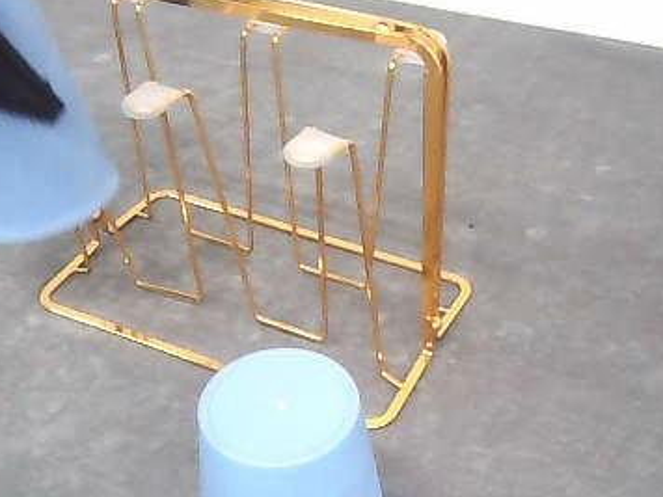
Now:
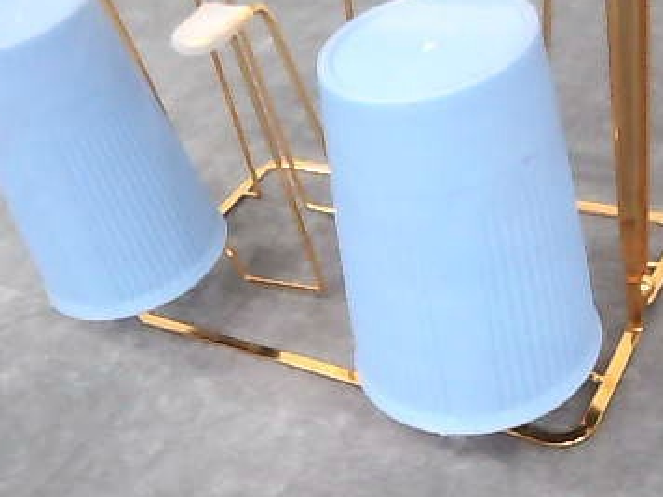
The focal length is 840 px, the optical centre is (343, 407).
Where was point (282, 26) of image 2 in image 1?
[174, 77]
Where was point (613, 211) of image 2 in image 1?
[419, 269]
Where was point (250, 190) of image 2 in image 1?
[142, 211]
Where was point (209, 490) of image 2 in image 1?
[101, 441]
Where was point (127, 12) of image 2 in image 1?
hidden
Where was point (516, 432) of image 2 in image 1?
hidden
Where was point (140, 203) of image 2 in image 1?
[70, 214]
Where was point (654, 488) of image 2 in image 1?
[428, 460]
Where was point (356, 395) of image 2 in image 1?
hidden
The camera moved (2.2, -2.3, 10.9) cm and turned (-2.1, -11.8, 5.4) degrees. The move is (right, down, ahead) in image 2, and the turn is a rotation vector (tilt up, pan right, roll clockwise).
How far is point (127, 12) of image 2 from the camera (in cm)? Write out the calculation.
Same point in image 1: hidden, so can't triangulate
Depth ~ 65.5 cm
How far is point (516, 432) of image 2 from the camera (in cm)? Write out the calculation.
Same point in image 1: hidden, so can't triangulate
Depth ~ 30.8 cm
